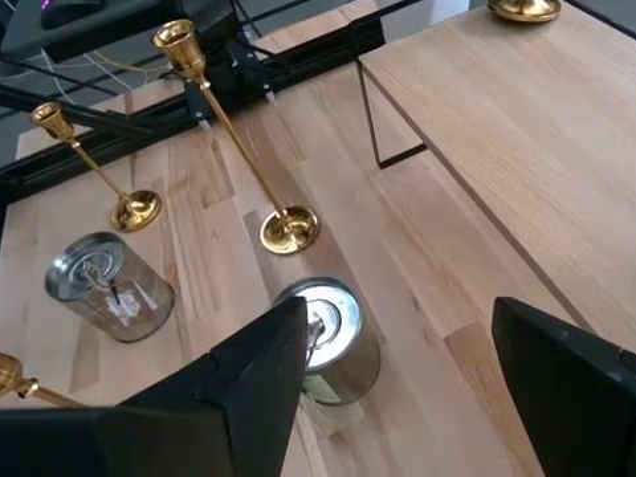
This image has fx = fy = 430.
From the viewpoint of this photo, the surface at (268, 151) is 595mm away.
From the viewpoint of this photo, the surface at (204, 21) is 557mm away.
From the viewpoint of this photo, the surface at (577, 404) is 67mm away.
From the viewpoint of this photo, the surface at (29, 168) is 691mm away.
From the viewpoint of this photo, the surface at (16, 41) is 872mm away.
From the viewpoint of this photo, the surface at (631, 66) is 304mm away.
